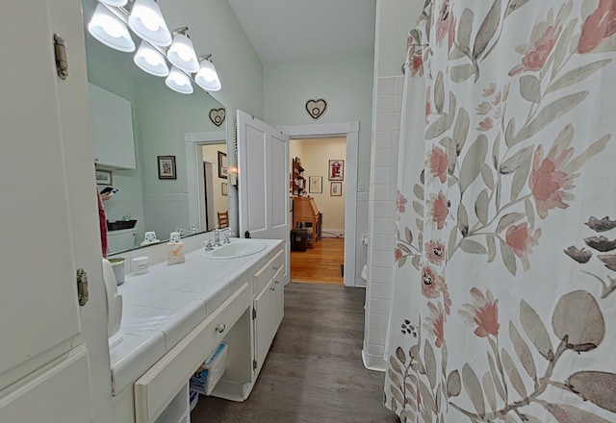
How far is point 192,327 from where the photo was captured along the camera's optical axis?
80 cm

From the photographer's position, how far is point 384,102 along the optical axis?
1.44 metres

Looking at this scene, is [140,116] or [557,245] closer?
[557,245]

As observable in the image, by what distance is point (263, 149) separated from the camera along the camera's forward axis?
94.1 inches

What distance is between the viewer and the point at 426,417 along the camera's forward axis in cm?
92

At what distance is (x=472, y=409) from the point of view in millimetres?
632

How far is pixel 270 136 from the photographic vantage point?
251 cm

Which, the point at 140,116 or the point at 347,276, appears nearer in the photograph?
the point at 140,116

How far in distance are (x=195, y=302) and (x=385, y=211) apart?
1184 mm

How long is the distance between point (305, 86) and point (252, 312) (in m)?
2.59

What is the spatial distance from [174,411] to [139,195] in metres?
1.01

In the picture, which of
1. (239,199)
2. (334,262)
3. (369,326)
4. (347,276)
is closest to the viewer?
(369,326)

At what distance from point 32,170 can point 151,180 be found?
1.06 meters

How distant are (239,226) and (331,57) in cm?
223

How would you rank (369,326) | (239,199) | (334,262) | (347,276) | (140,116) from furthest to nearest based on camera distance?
(334,262) → (347,276) → (239,199) → (369,326) → (140,116)

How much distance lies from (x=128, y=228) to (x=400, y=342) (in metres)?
1.54

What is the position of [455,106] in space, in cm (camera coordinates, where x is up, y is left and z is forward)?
(32, -45, 69)

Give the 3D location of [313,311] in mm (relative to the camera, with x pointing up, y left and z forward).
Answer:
(-1015, -54, 2346)

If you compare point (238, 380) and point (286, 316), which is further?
point (286, 316)

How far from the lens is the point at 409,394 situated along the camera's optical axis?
111 cm

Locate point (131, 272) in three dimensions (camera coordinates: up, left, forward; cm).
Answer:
(-31, 89, 116)

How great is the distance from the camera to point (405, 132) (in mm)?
1140

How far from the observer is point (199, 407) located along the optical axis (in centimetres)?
132
